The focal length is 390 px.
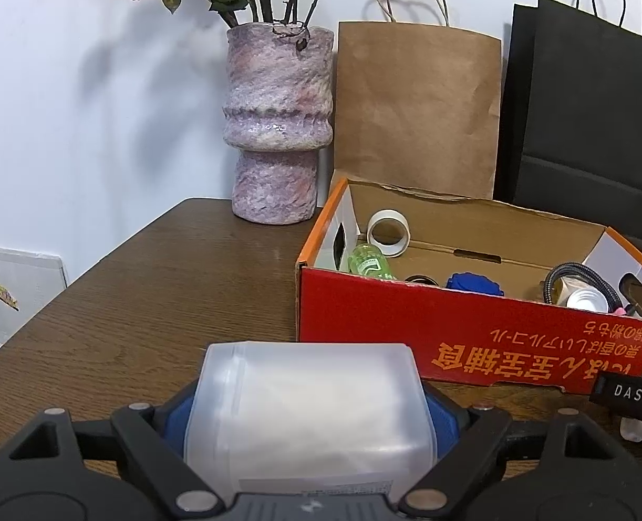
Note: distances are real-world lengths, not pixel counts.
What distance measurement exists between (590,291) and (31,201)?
0.942 m

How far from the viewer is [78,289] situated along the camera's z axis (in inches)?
12.43

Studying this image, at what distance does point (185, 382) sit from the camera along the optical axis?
22.7cm

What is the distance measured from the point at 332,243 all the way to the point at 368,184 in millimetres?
141

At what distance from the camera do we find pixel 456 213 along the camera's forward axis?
41.6cm

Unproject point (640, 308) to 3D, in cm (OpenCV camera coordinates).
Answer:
(31.2, 4.0, 28.7)

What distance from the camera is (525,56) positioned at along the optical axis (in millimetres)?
370

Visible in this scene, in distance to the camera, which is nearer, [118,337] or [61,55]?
[118,337]

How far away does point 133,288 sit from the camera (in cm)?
32.5

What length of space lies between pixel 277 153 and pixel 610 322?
37.3 centimetres

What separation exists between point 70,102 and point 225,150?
32.9 centimetres

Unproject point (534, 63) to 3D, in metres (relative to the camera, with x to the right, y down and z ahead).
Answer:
(0.236, -0.224, 0.350)

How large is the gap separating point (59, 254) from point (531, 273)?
848 mm

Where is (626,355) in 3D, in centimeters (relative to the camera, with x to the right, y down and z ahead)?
(20.7, 5.9, 19.9)

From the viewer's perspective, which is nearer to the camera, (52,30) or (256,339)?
(256,339)

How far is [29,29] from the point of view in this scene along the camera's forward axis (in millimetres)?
496

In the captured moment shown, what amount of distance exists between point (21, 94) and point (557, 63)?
88.6 cm

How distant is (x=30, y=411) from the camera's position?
0.183 meters

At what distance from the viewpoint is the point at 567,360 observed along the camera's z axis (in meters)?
0.210

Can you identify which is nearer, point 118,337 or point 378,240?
point 118,337

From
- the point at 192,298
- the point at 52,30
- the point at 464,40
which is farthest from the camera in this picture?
the point at 52,30

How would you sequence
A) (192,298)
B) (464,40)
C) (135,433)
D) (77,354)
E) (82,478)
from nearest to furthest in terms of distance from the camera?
(82,478)
(135,433)
(77,354)
(192,298)
(464,40)

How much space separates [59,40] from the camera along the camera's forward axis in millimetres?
506
